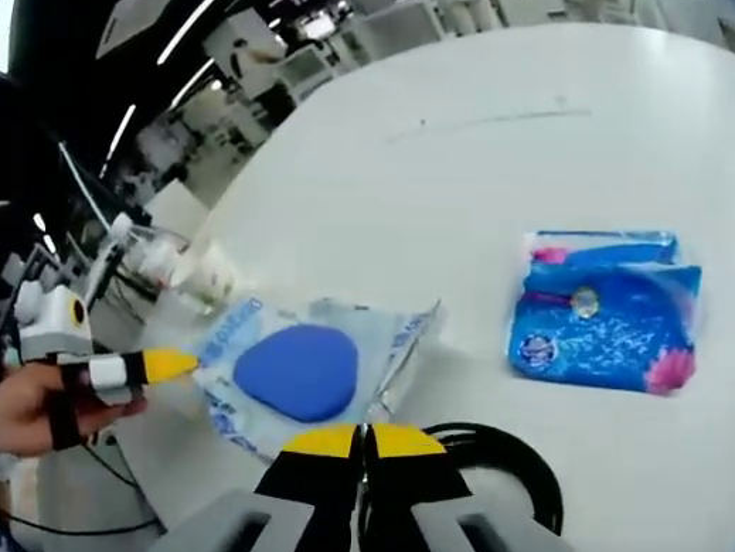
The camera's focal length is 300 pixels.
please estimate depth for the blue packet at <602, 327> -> 135 mm.
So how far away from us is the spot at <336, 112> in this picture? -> 612 mm.
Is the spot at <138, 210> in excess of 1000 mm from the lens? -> Nope.
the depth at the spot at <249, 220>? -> 468 mm.
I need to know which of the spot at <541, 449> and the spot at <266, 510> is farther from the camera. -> The spot at <541, 449>.
